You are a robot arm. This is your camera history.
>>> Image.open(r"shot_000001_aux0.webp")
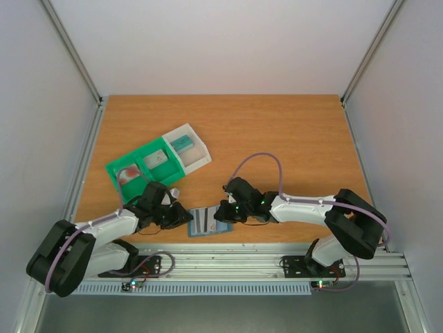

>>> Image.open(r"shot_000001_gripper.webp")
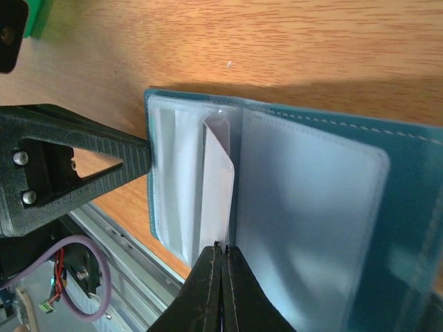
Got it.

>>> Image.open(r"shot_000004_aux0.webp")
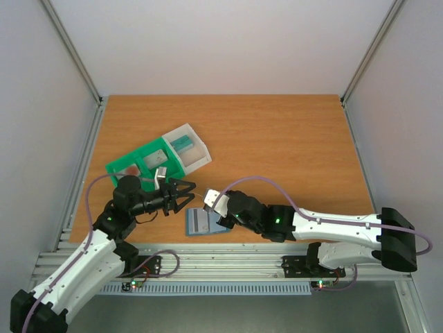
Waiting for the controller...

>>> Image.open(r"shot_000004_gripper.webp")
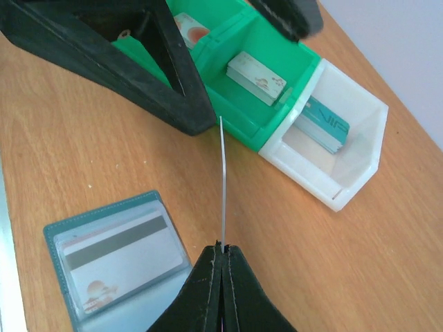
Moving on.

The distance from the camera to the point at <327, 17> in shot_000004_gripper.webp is 0.671m.
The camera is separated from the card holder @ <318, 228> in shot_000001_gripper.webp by 0.096m.
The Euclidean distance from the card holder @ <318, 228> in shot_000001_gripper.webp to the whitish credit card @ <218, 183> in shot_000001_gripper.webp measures 0.041m.
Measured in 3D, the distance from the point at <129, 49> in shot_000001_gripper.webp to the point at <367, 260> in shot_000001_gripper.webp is 0.173m.
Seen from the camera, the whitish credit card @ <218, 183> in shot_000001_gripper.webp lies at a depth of 0.110m.
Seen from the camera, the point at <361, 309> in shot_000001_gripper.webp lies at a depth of 0.091m.
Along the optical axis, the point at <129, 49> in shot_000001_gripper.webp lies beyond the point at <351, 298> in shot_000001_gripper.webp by 0.083m.
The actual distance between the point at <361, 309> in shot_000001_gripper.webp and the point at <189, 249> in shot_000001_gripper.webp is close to 0.087m.
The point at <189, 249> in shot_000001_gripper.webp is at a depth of 0.150m.
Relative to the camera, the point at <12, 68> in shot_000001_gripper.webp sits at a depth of 0.161m.
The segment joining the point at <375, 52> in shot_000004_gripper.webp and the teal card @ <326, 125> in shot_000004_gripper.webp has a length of 0.351m.
